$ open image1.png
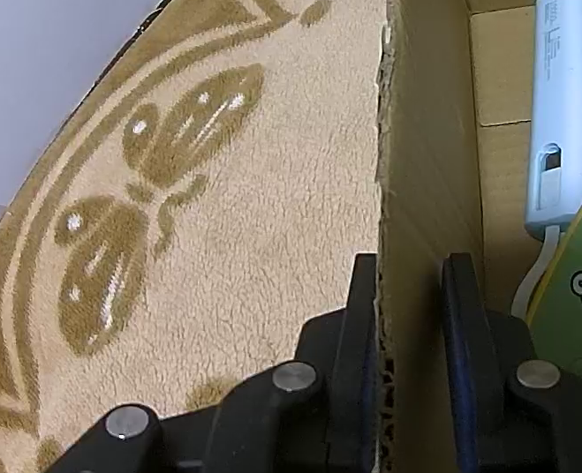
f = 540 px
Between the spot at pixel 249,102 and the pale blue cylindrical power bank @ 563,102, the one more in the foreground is the pale blue cylindrical power bank @ 563,102.
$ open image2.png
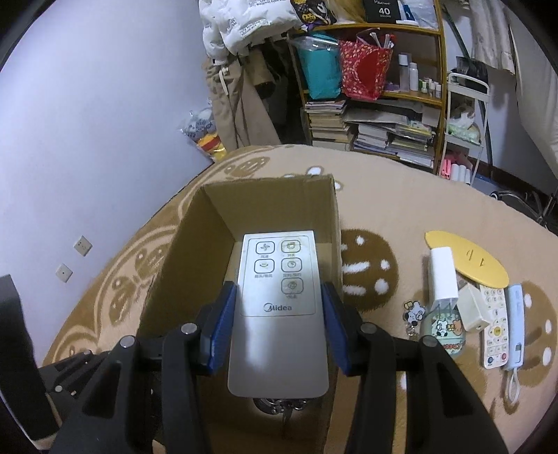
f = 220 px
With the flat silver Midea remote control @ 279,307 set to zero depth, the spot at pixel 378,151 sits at 81.6 cm.
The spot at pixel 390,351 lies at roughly 6.1 cm from the camera.
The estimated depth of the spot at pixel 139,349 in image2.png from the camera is 6.3 cm.
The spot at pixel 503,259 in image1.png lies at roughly 18.9 cm from the camera.
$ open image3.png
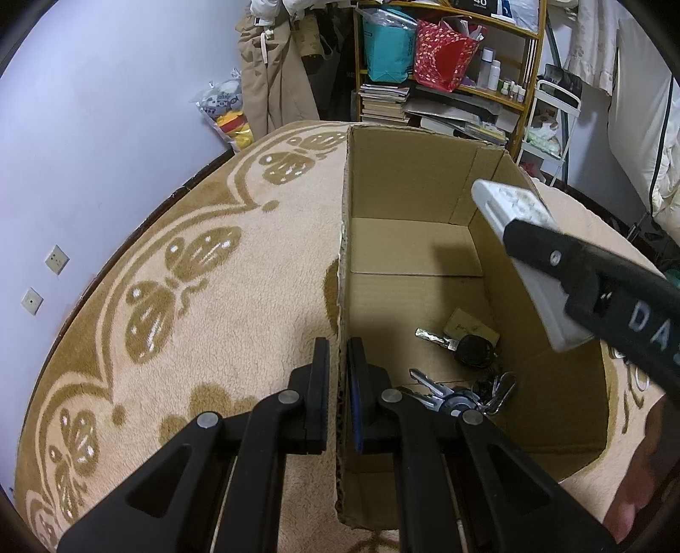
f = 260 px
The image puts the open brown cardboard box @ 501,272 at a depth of 19.9 cm.
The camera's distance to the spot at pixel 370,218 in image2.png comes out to 28.6 cm.
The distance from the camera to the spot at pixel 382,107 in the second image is 80.1 cm.
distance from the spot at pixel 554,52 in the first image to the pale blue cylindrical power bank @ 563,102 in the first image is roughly 2.5 cm
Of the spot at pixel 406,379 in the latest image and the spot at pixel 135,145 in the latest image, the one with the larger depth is the spot at pixel 135,145 in the latest image.
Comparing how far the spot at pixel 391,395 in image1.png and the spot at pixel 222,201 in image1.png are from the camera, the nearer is the spot at pixel 391,395 in image1.png.
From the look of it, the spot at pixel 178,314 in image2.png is 18.0 cm from the camera.
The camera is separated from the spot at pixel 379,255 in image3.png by 24.4 cm.
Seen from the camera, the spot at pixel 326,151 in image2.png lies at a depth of 43.9 cm.
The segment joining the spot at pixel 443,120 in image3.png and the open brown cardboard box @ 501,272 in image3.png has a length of 94.4 cm.
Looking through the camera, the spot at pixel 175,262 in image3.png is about 27.6 cm away.
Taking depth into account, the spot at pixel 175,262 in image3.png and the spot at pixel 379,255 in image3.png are 23.8 cm apart.
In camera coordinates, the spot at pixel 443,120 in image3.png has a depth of 85.0 cm.
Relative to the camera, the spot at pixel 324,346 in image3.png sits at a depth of 10.5 cm.
